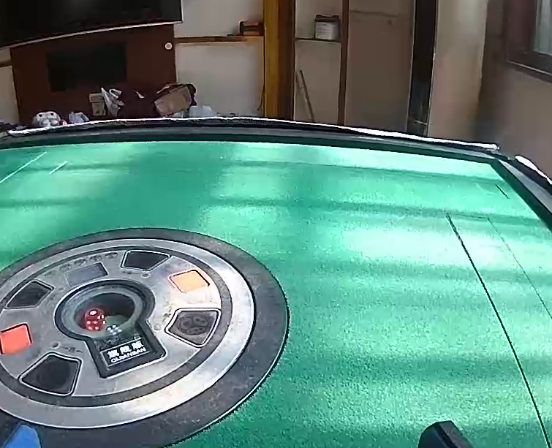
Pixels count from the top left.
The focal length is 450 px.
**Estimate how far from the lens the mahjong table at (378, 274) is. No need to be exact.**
0.32 m

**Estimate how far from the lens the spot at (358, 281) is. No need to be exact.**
0.31 m

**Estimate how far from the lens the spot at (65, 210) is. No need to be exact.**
0.41 m

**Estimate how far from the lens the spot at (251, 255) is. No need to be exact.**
0.34 m

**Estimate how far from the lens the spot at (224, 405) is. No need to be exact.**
0.21 m

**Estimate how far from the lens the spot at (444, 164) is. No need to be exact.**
0.58 m

